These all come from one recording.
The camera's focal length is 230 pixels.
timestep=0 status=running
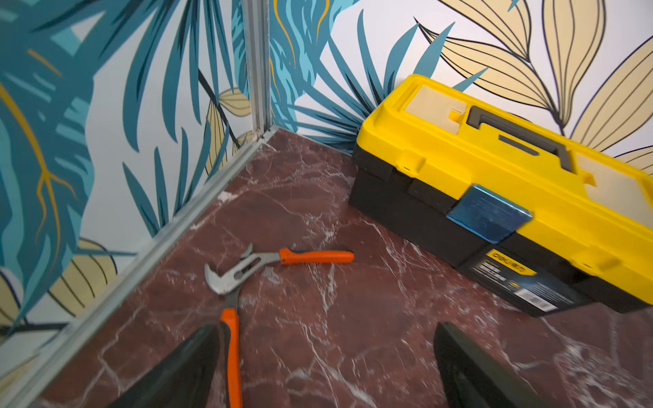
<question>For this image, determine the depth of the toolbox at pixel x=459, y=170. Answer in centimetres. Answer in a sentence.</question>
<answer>I'd estimate 26.0 cm.</answer>
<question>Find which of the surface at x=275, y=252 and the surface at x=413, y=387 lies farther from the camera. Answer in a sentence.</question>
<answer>The more distant is the surface at x=275, y=252.</answer>
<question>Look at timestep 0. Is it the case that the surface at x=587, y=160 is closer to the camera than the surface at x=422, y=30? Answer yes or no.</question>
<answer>Yes</answer>
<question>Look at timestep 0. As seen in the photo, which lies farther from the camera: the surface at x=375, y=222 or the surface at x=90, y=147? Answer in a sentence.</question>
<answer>The surface at x=375, y=222 is more distant.</answer>
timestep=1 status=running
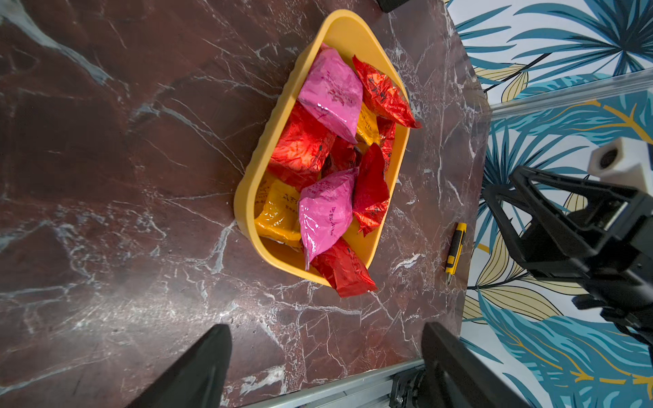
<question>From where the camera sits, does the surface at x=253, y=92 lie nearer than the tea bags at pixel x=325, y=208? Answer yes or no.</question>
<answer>No</answer>
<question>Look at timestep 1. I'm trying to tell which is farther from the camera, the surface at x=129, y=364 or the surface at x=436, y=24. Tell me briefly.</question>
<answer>The surface at x=436, y=24.</answer>
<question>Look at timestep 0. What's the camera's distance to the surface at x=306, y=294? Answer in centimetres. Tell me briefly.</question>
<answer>Close to 30.9 cm.</answer>
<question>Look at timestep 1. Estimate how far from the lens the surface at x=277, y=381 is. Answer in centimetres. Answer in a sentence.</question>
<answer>Its depth is about 26.4 cm.</answer>
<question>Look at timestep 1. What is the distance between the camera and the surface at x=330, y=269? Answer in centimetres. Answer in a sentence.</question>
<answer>It's about 20.3 cm away.</answer>
